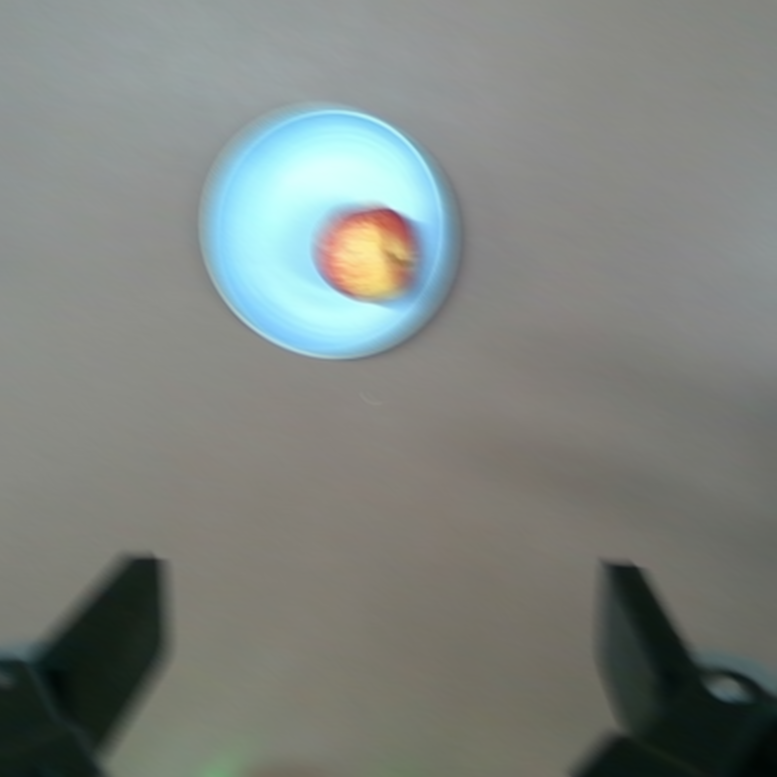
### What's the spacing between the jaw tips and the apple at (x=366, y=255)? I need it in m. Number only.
0.403

